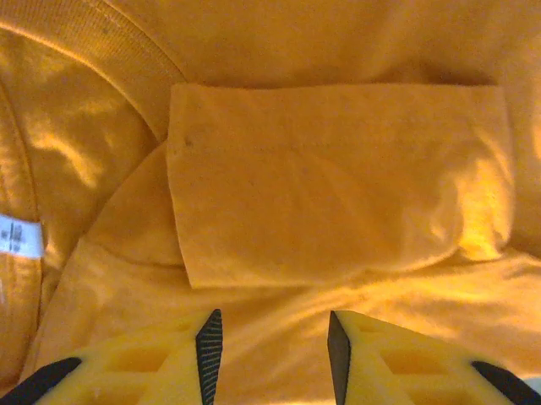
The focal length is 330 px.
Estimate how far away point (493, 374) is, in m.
0.060
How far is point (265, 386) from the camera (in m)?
0.177
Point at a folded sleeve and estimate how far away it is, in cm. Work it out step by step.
Pixel: (339, 186)
Opposite edges: (337, 85), (341, 275)
Apparent size = √((341 - 337)² + (275 - 85)²) = 190 px
Physical size ≈ 7.2 cm
Depth = focal length · physical size / apparent size = 330 · 7.2 / 190 = 12.5 cm
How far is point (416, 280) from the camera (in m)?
0.172
